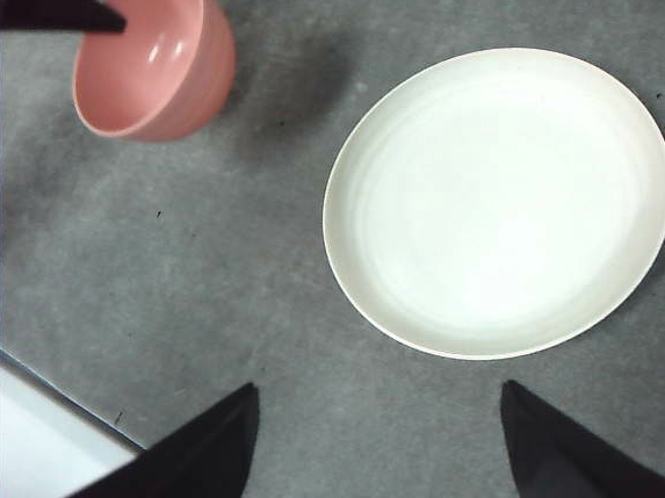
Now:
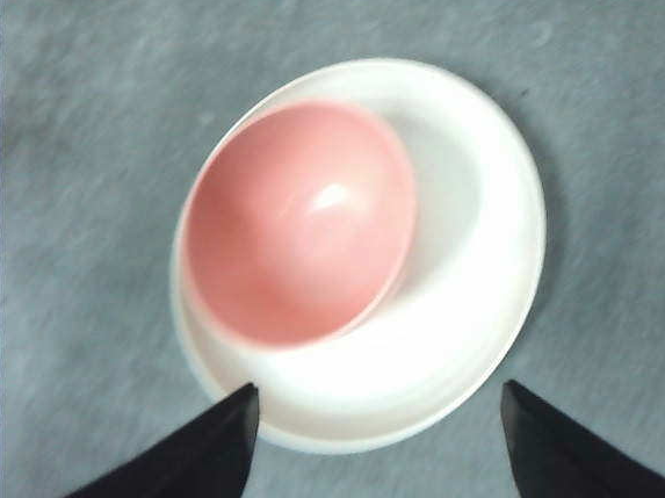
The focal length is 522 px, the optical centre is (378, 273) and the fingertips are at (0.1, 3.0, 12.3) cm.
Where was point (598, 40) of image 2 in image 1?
out of view
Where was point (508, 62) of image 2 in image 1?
[647, 68]
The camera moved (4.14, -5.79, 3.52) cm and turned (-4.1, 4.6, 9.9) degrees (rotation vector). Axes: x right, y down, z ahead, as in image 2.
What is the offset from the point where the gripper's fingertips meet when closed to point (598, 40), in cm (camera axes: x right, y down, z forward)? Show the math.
Same point in image 1: out of view, so can't triangulate
Estimated depth: about 27.8 cm
Right of the camera = (x - centre x) * depth / focal length = (598 - 378) * 27.8 / 522 = 11.7 cm
Down from the camera = (y - centre y) * depth / focal length = (40 - 273) * 27.8 / 522 = -12.4 cm
Offset = (right, down, depth) - fingertips = (11.7, -12.4, 27.8) - (0.1, 3.0, 12.3) = (11.6, -15.4, 15.5) cm
Between the fingers? no
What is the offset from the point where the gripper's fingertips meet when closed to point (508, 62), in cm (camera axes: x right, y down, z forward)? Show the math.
Same point in image 1: (647, 68)
Lens distortion: small
With the camera's turn undone = (647, 68) rotated by (4.1, -4.6, -9.9) degrees = (562, -8)
Disparity in y = -8 - 62 = -70 px
Pixels from centre = -8 - 273 = -281 px
Depth = (focal length * move down - pixels from centre * move ahead) / disparity = (522 * (-5.79) - (-281) * 3.52) / (-70) = (-3022.38 - (-989.12)) / (-70) = -2033.26 / (-70) = 29.0 cm
Right of the camera = (x - centre x) * depth / focal length = (508 - 378) * 29.0 / 522 = 7.2 cm
Down from the camera = (y - centre y) * depth / focal length = (62 - 273) * 29.0 / 522 = -11.7 cm
Offset = (right, down, depth) - fingertips = (7.2, -11.7, 29.0) - (0.1, 3.0, 12.3) = (7.1, -14.7, 16.7) cm
Between the fingers? no
